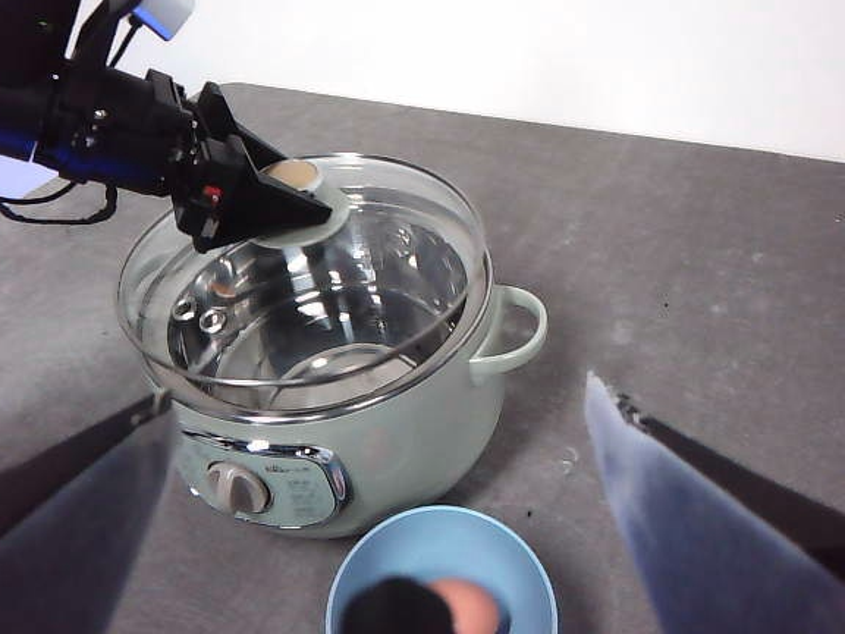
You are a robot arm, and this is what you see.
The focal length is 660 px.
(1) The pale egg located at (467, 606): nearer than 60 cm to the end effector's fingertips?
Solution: yes
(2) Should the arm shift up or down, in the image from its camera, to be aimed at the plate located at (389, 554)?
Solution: Looks like down.
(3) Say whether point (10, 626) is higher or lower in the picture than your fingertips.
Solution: In the picture, point (10, 626) appears lower than the fingertips.
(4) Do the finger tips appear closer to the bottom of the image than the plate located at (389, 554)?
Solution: No.
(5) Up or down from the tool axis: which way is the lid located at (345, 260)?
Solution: The gripper should go down.
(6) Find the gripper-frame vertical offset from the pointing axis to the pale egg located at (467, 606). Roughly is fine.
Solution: You'd move 24 cm down.
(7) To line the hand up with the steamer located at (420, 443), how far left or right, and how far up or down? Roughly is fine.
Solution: About 2 cm right and 16 cm down.
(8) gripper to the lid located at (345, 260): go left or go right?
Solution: For the lid located at (345, 260), it's left.
